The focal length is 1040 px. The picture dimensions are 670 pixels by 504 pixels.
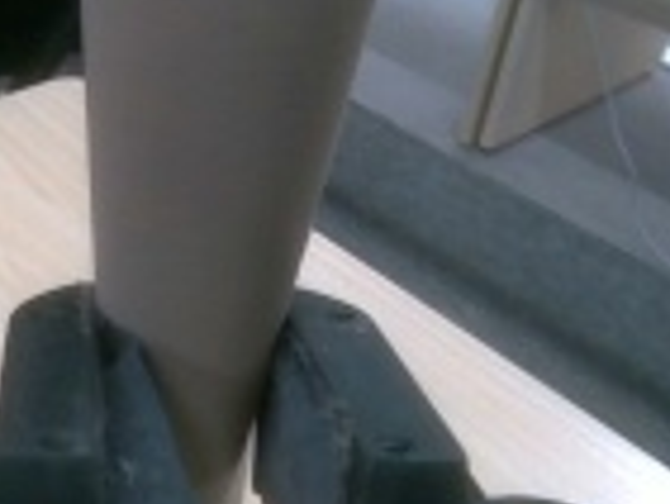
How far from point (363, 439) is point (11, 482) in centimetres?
2.6

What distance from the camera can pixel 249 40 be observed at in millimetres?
70

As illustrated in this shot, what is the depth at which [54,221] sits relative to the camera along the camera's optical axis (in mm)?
604

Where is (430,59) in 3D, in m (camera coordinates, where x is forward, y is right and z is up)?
(2.226, 0.177, 0.390)

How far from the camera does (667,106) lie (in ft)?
7.326

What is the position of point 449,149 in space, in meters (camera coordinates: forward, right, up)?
(2.005, 0.194, 0.185)

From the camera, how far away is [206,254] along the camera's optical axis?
0.083m

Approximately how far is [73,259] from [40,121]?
6.03 inches

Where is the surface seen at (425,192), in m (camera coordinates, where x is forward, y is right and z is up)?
(1.903, 0.145, 0.102)

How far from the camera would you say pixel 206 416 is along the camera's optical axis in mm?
95

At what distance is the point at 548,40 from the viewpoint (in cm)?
191.6

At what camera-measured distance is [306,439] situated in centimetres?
8.7

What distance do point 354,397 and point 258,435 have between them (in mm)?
24

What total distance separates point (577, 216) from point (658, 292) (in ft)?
0.633

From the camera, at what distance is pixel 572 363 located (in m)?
1.621

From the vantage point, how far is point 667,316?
1735mm
